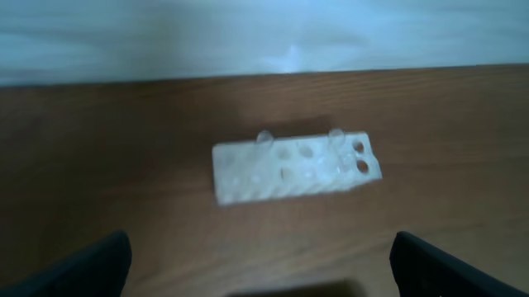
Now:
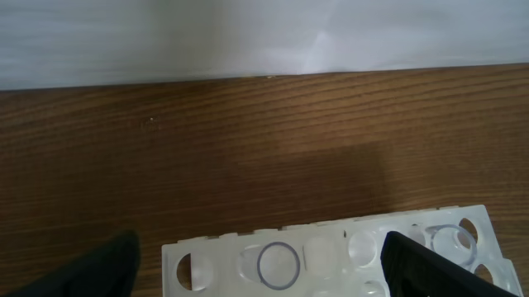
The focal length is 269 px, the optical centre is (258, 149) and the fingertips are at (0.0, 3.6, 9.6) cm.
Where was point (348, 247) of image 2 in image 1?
[299, 150]
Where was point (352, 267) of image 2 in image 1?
[301, 159]
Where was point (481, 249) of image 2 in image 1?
[364, 154]
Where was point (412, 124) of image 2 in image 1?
[351, 104]
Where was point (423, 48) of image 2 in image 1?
[356, 57]
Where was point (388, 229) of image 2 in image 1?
[319, 144]
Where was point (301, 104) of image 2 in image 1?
[282, 91]
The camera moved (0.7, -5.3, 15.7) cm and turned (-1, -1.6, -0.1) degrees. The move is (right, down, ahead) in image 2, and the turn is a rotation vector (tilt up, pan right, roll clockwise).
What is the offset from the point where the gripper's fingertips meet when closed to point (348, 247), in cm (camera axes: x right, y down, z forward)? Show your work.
Same point in image 1: (299, 150)
Lens distortion: small
With the camera's turn undone = (299, 150) rotated by (1, 1.6, 0.1) degrees = (307, 145)
Disparity in y = 145 - 247 = -102 px
Pixels from centre = 145 - 149 = -4 px
Depth = (focal length · move down - pixels from centre · move ahead) / disparity = (269 · (-5.3) - (-4) · 15.7) / (-102) = (-1425.7 - (-62.8)) / (-102) = -1362.9 / (-102) = 13.4 cm
Right of the camera = (x - centre x) · depth / focal length = (348 - 258) · 13.4 / 269 = 4.5 cm
Down from the camera = (y - centre y) · depth / focal length = (247 - 149) · 13.4 / 269 = 4.9 cm
From the fingertips = (right, down, depth) - fingertips = (4.5, 4.9, 13.4) - (0.0, 3.6, 9.6) = (4.5, 1.3, 3.8) cm
Is that point where the fingertips would close? no
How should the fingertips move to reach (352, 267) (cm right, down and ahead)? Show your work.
Same point in image 1: (301, 159)
Lens distortion: small
With the camera's turn undone = (301, 159) rotated by (1, 1.6, 0.1) degrees = (309, 154)
Disparity in y = 154 - 267 = -113 px
Pixels from centre = 154 - 149 = 5 px
Depth = (focal length · move down - pixels from centre · move ahead) / disparity = (269 · (-5.3) - 5 · 15.7) / (-113) = (-1425.7 - 78.5) / (-113) = -1504.2 / (-113) = 13.3 cm
Right of the camera = (x - centre x) · depth / focal length = (352 - 258) · 13.3 / 269 = 4.6 cm
Down from the camera = (y - centre y) · depth / focal length = (267 - 149) · 13.3 / 269 = 5.8 cm
From the fingertips = (right, down, depth) - fingertips = (4.6, 5.8, 13.3) - (0.0, 3.6, 9.6) = (4.6, 2.2, 3.7) cm
Is that point where the fingertips would close? no
